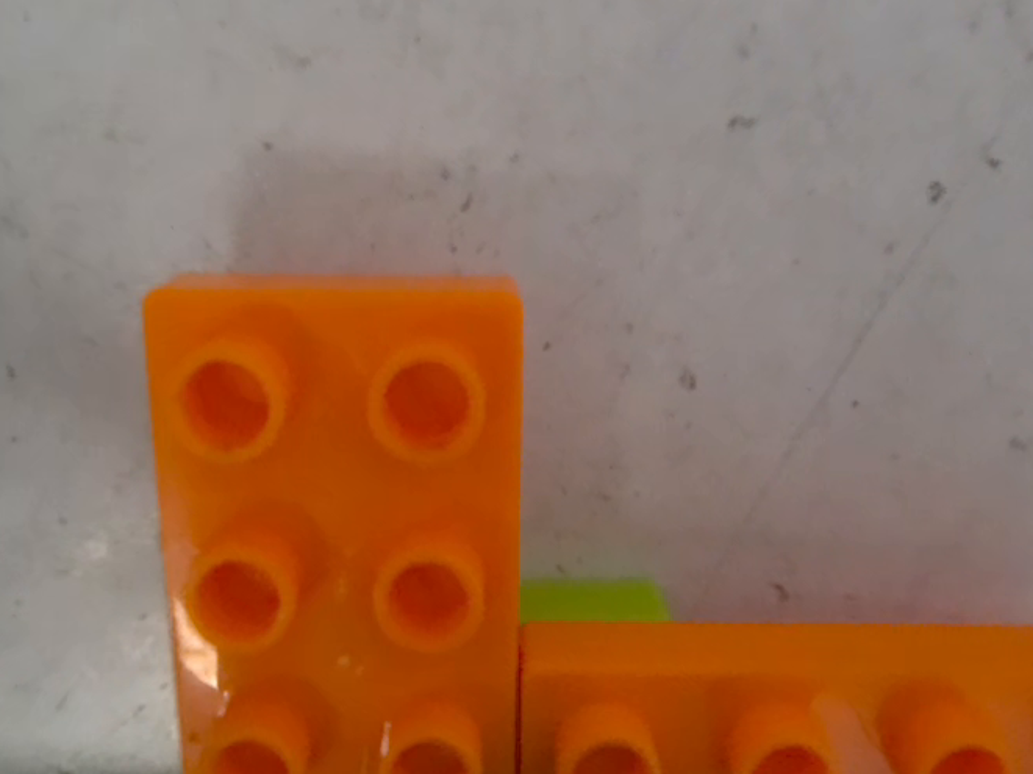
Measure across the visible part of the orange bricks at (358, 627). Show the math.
Real size ≈ 3.0 cm
Endpoints: (172, 627), (518, 627)
Apparent size = 518 − 172 = 346 px
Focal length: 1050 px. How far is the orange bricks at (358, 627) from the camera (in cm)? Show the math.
Distance from the camera = focal length × real size ÷ apparent size = 1050 × 3.0 ÷ 346 = 9.1 cm
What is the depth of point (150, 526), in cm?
11.1
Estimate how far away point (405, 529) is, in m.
0.090
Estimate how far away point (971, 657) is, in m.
0.099
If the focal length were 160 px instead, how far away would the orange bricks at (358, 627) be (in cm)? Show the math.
Distance from the camera = focal length × real size ÷ apparent size = 160 × 3.0 ÷ 346 = 1.4 cm
